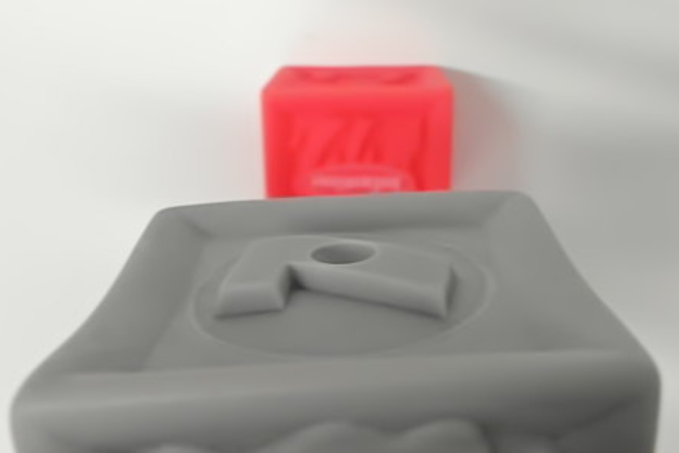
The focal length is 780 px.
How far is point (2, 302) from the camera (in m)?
0.289
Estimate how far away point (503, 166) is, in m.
0.275
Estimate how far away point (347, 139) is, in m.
0.219
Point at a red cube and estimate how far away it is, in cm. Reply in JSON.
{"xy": [347, 129], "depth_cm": 21.8}
